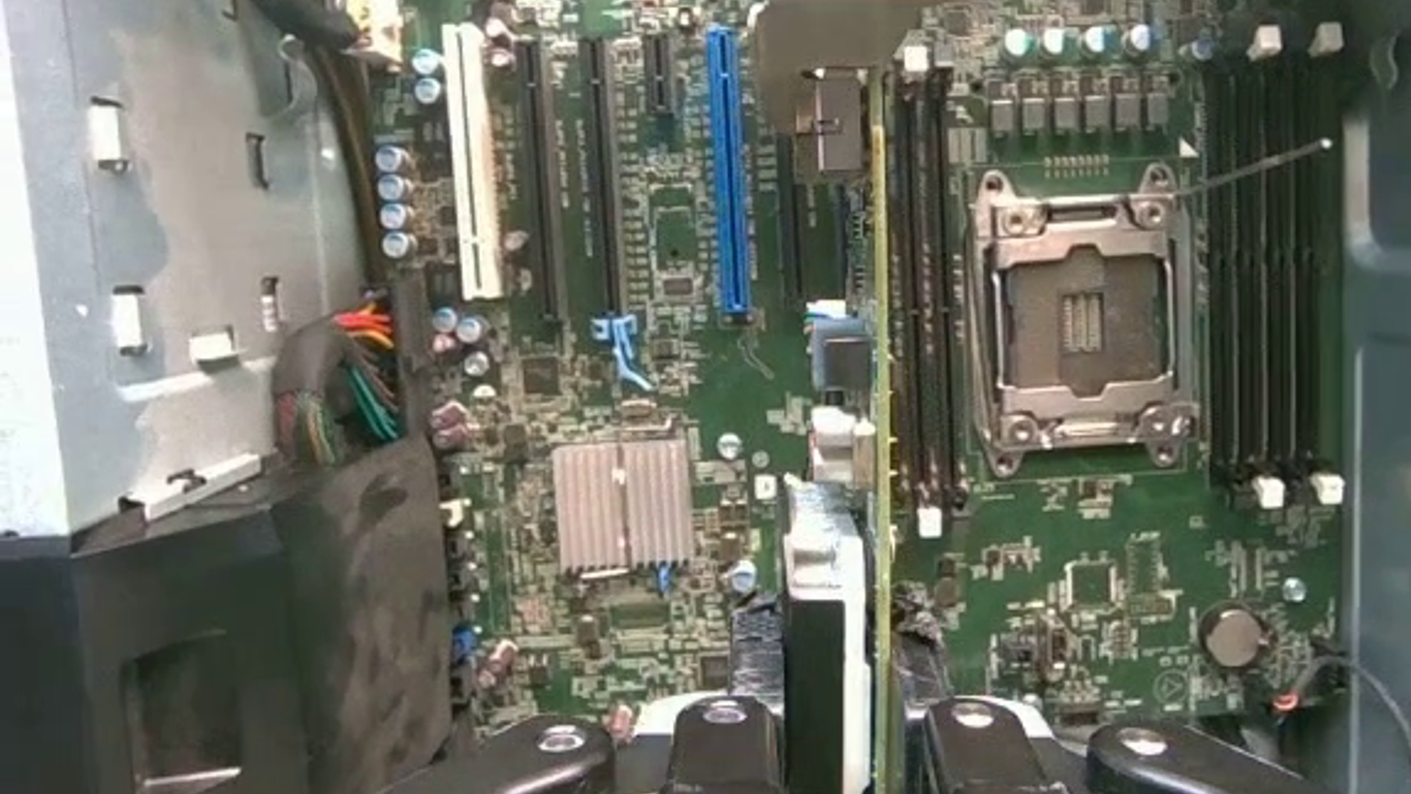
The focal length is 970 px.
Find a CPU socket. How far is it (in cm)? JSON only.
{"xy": [1077, 301], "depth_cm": 32.5}
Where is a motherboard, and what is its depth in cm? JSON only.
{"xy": [630, 256], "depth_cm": 32.0}
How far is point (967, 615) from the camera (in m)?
0.336
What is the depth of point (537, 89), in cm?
30.6
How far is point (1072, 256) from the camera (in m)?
0.323
